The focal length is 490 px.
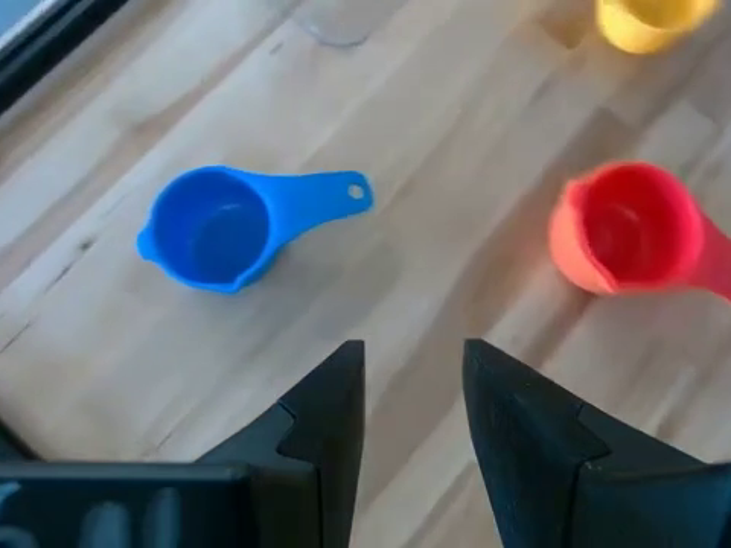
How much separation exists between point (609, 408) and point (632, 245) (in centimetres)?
11.7

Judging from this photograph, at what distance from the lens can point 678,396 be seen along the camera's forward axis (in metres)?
0.34

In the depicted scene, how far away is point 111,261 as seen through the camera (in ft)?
1.11

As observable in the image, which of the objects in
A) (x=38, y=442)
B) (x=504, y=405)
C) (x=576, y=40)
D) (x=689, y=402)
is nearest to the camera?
(x=504, y=405)

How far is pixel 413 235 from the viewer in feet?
1.16

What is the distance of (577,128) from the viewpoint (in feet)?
1.22

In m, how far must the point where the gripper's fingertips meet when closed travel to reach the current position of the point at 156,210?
0.24

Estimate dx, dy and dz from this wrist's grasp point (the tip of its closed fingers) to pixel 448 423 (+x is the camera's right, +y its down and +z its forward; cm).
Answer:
(4.4, 8.1, 22.2)

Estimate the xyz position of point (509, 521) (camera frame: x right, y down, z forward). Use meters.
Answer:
(0.024, 0.041, 0.080)

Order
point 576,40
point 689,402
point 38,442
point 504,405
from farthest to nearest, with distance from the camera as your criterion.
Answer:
1. point 576,40
2. point 689,402
3. point 38,442
4. point 504,405

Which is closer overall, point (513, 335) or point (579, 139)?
point (513, 335)

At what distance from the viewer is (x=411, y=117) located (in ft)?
1.21

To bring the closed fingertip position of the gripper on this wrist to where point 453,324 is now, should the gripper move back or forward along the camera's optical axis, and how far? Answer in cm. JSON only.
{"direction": "forward", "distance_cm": 23.4}

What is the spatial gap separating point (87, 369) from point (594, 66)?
431 mm

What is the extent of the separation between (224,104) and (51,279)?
0.17m

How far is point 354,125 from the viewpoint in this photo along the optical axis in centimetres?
36.4

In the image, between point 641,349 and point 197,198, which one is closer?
point 197,198

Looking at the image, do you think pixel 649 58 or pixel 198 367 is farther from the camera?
pixel 649 58

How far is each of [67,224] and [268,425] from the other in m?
0.34

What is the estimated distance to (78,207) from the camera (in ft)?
1.13

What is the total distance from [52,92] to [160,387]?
22.7cm

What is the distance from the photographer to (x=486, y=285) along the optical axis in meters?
0.35

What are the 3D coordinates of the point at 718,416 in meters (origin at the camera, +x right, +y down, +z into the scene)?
(0.250, 0.101, 0.340)

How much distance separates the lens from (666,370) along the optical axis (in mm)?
344

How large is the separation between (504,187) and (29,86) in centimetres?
35.1

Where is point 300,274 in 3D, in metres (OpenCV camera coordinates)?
(-0.045, 0.001, 0.344)

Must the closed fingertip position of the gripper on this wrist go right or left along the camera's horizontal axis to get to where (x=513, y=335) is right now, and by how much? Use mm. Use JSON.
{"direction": "right", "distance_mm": 92}
